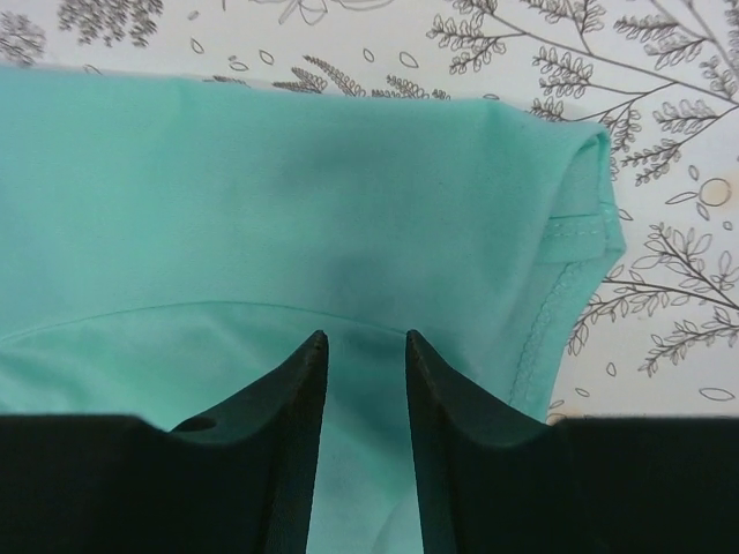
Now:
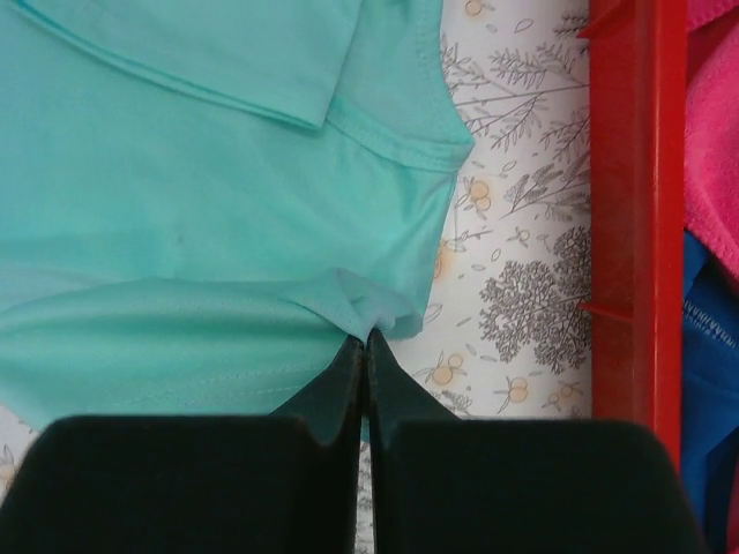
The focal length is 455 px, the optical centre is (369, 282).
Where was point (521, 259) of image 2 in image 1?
out of view
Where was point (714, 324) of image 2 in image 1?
out of view
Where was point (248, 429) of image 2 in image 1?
on the gripper
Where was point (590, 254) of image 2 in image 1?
out of view
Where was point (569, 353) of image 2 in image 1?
out of view
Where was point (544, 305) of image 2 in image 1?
out of view
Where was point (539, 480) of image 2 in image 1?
on the gripper
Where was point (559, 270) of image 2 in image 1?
out of view
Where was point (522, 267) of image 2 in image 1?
out of view
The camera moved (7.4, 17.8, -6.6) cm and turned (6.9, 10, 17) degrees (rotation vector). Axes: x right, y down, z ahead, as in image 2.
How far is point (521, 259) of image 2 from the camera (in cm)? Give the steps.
In image 1: out of view, so can't triangulate
Depth ≈ 25.8 cm
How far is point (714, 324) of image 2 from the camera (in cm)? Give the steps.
In image 1: out of view, so can't triangulate
Depth ≈ 19.4 cm
